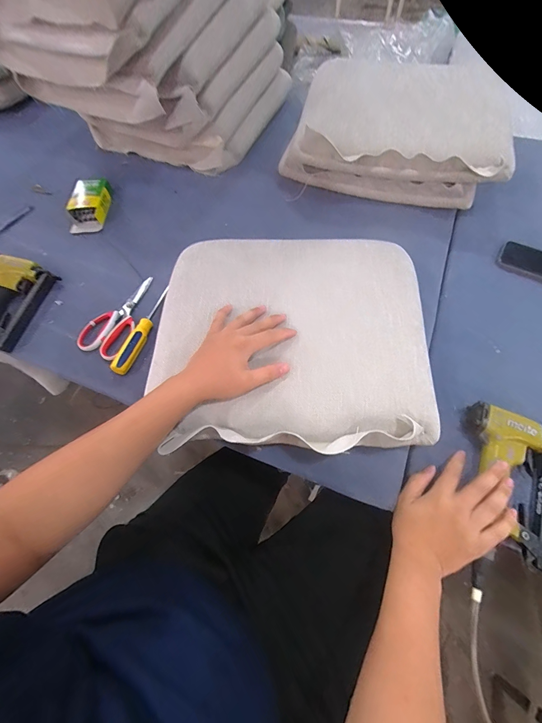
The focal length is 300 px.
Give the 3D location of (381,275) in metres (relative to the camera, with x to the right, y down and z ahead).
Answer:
(0.191, -0.149, 0.525)

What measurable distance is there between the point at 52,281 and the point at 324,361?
59.1 centimetres

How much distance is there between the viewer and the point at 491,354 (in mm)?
555

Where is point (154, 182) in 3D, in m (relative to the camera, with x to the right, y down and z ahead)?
(-0.303, -0.466, 0.789)

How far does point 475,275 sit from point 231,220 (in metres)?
0.566

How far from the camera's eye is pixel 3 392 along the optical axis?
1.376 metres

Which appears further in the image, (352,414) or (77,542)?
(77,542)

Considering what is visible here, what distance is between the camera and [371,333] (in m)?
0.478

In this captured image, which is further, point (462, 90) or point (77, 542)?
point (77, 542)

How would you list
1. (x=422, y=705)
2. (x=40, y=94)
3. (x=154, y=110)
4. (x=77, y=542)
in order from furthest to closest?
(x=77, y=542) → (x=40, y=94) → (x=154, y=110) → (x=422, y=705)

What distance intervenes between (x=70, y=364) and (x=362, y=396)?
0.524 m

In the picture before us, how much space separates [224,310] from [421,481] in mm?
401

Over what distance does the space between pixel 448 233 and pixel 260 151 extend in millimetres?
541

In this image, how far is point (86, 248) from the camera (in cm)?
70.7

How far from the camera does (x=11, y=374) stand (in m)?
1.341

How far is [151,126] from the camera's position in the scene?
702 millimetres

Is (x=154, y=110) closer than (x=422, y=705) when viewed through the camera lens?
No

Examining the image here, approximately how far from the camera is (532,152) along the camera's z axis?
78.3cm

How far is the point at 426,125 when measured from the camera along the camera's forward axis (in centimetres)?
64.1

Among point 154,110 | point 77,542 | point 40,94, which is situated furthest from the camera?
point 77,542

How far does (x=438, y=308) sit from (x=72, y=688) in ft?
2.298

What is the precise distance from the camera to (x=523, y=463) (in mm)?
453

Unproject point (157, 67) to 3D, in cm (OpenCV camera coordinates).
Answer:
(-22.5, -58.3, 60.2)
